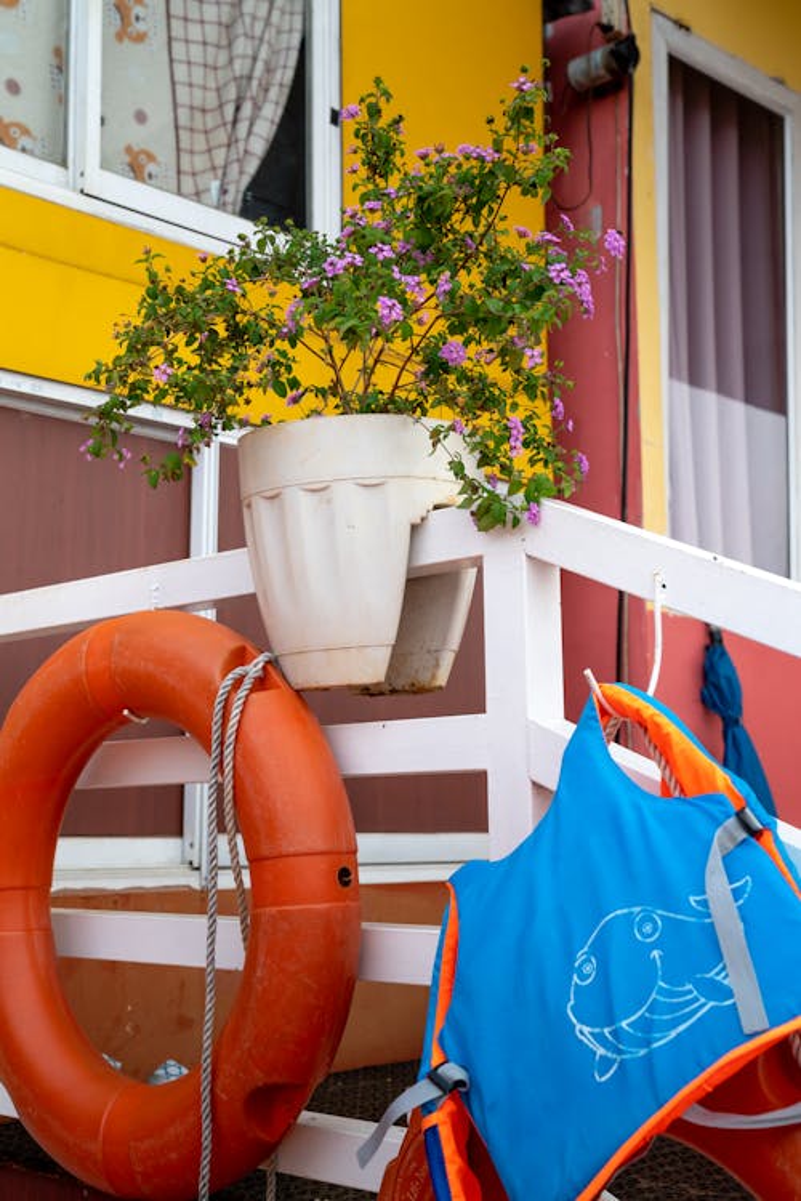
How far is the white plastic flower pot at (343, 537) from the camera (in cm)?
176.8
